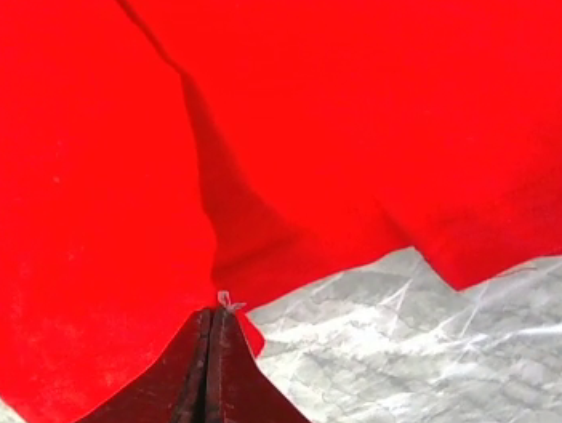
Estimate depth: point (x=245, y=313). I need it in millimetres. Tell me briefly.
About 209 millimetres from the camera.
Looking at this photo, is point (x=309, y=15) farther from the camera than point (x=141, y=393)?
Yep
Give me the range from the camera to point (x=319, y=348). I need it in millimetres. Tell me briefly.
I'd say 216 millimetres.
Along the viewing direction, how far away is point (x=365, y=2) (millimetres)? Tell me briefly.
Roughly 158 millimetres.
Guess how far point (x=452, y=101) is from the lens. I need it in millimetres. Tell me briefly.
Estimated at 169 millimetres.
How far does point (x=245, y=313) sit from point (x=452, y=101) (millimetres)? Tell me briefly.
Close to 93 millimetres.
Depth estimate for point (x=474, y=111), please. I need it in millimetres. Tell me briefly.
Somewhere near 170 millimetres.
